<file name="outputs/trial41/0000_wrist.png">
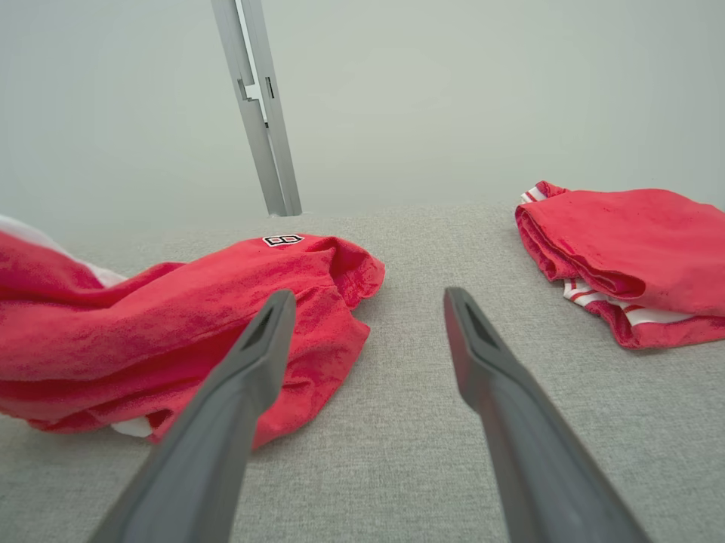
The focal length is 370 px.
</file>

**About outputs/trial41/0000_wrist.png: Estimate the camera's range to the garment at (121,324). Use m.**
It's 0.168 meters away.

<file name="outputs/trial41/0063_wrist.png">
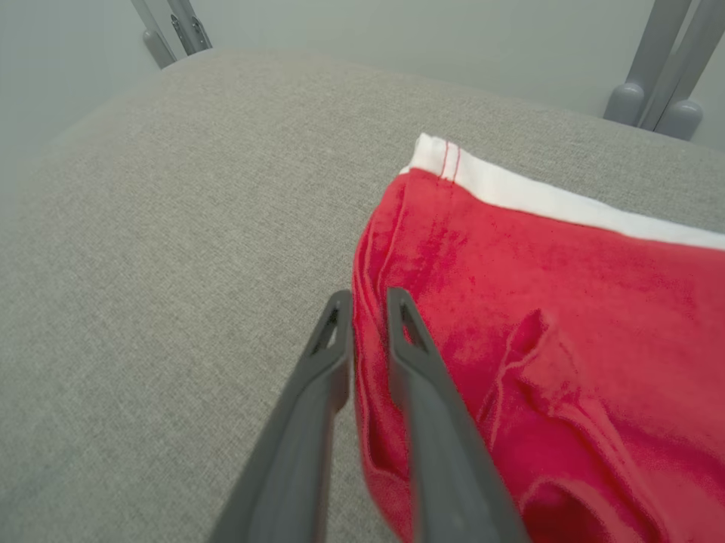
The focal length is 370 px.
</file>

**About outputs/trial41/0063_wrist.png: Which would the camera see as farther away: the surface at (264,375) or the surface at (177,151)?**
I'd go with the surface at (177,151).

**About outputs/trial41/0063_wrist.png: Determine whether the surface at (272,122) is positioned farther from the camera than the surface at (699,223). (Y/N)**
Y

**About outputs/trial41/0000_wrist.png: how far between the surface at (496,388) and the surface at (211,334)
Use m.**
My estimate is 0.151 meters.

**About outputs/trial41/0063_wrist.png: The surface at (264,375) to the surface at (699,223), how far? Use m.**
Approximately 0.237 meters.

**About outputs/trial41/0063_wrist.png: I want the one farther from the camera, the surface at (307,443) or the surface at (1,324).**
Farther: the surface at (1,324)

